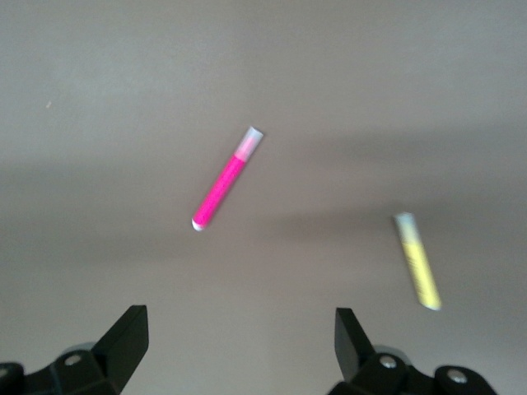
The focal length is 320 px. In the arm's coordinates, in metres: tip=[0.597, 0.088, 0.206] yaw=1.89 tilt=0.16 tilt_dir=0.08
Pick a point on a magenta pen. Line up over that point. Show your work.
Magenta pen: pixel (253, 136)
Spot straight below the gripper: (261, 200)
Error right in the image: about -0.008 m
Error up in the image: about 0.074 m
Image right, in the arm's axes = (cos(yaw), sin(yaw)) = (cos(1.89), sin(1.89)) = (-0.314, 0.949)
Image up, in the arm's axes = (-sin(yaw), cos(yaw)) = (-0.949, -0.314)
Move = error right * image right + error up * image up = -0.008 * (-0.314, 0.949) + 0.074 * (-0.949, -0.314) = (-0.068, -0.031) m
Goal = tip + move = (0.597, 0.088) + (-0.068, -0.031) = (0.529, 0.057) m
Distance to move = sqrt((-0.068)^2 + (-0.031)^2) = 0.075 m
Lined up before the move (within 0.02 m)? 0.075 >= 0.02, so no
